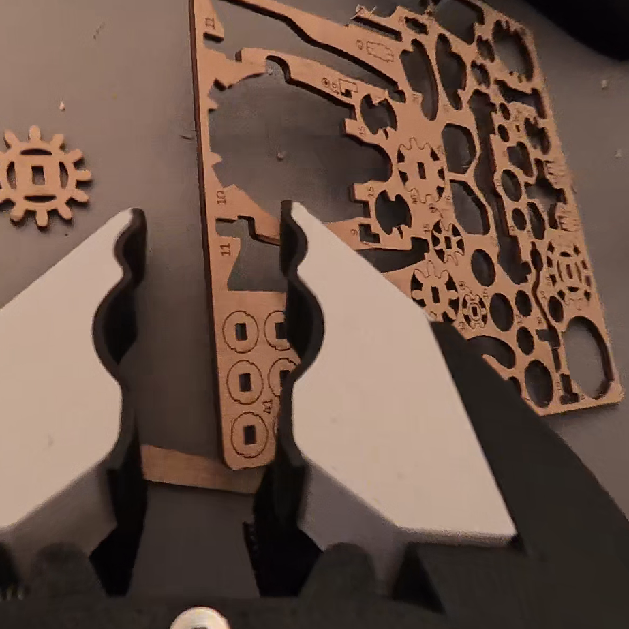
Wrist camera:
1. distance camera pixel [181, 330]
About 0.158 m.
2. how much behind pixel [106, 527] is pixel [422, 128]
About 0.125 m.
3. What's the z-distance of pixel [445, 48] from the camera?
About 0.224 m.
4. Order pixel [454, 219] and pixel [616, 473] by distance to the camera: which is closest?
Pixel [454, 219].
5. What depth does the camera see pixel [370, 231] at?
About 0.184 m.
